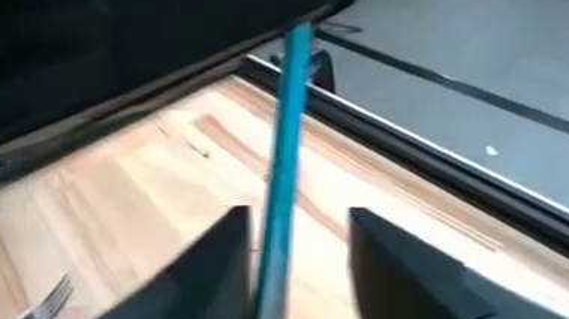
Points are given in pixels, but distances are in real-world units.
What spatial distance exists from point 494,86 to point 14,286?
6.895ft

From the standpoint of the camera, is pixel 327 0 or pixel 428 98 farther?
pixel 428 98

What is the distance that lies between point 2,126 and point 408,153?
37.8 cm

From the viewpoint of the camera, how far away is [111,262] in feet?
1.254

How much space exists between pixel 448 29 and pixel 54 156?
7.981ft

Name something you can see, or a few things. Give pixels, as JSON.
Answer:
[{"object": "teal-blue handle", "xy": [289, 141]}]

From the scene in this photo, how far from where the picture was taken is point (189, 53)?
7.5 cm

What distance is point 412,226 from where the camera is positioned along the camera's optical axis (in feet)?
1.232

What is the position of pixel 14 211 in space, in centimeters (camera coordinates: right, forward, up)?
(-25.6, 44.5, -4.9)

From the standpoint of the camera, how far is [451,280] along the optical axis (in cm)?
7.2

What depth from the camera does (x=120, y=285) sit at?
36.4cm

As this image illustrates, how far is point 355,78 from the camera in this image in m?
2.295

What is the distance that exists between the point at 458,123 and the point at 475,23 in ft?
3.037

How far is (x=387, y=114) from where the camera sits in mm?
2033

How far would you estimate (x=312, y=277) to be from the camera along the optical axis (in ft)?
1.151

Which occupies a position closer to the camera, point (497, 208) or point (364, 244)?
point (364, 244)

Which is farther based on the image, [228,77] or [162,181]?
[228,77]

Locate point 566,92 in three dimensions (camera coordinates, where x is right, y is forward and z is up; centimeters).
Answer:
(114.7, 201.2, 27.6)
